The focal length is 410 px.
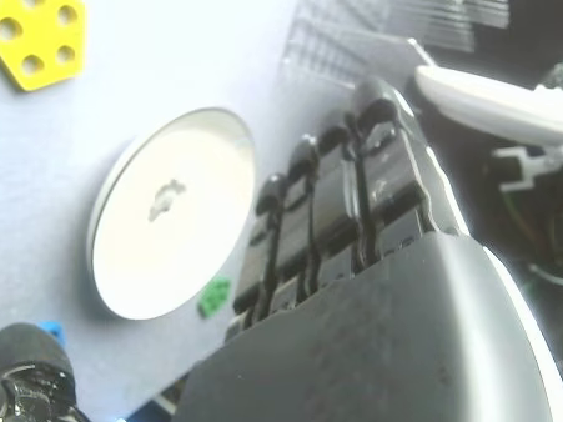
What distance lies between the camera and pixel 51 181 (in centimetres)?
25.4

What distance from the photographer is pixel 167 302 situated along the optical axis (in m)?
0.361

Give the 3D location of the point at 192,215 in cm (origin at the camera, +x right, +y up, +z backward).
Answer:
(-8.1, -0.4, -37.0)

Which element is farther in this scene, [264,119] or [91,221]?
[264,119]

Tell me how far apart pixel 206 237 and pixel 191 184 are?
0.059 metres

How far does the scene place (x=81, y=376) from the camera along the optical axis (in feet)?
1.096

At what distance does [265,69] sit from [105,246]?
0.756 feet

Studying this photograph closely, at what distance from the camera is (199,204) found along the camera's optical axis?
0.371 m

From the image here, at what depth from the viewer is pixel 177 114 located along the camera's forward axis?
28.5 cm

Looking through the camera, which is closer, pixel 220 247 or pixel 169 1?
pixel 169 1

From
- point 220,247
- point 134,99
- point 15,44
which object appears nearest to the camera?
point 15,44

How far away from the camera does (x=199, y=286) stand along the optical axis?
0.391m

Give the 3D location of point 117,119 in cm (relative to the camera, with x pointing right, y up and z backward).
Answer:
(-11.2, 6.3, -28.2)

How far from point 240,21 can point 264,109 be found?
0.301ft

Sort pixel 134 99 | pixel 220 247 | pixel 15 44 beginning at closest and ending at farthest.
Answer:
1. pixel 15 44
2. pixel 134 99
3. pixel 220 247

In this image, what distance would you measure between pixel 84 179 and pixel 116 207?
0.094 feet

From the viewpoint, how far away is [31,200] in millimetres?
245

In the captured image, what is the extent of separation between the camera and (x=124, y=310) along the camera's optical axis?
0.310m

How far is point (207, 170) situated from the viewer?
359 millimetres

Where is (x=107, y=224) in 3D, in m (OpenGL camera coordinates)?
(-0.121, -0.009, -0.281)

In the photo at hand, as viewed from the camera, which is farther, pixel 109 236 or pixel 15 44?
pixel 109 236

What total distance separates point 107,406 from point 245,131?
296 millimetres

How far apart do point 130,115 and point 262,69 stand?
0.159 m
